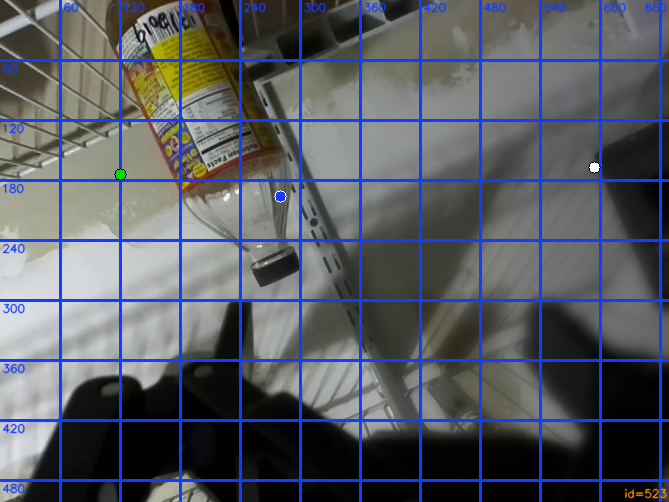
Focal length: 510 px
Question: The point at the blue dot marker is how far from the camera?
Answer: 31.2 cm

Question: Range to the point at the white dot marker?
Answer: 57.0 cm

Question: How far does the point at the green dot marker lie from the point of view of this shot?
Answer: 53.8 cm

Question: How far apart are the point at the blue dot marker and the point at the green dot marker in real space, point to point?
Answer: 30.5 cm

